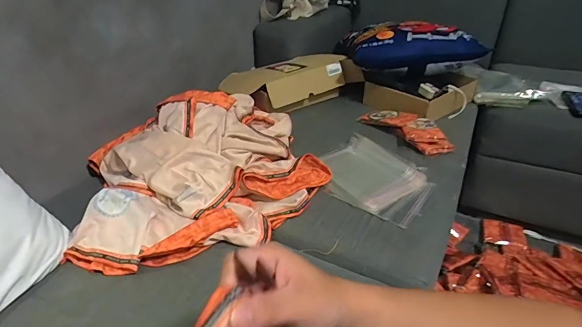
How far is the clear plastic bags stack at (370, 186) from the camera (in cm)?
75.2
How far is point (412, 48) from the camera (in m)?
1.024
